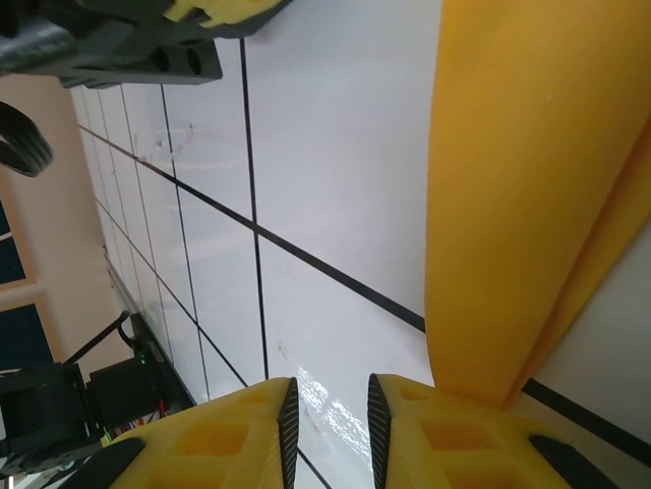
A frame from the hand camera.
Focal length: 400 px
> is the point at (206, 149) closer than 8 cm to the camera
no
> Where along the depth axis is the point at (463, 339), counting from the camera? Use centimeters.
around 8.3 cm
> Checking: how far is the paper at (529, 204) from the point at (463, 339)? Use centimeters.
around 3.2 cm
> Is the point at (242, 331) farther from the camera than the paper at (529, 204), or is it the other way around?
the point at (242, 331)
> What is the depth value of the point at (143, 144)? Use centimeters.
around 27.6 cm
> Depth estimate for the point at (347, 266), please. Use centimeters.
around 11.7 cm
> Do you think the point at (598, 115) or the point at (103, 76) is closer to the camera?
the point at (598, 115)
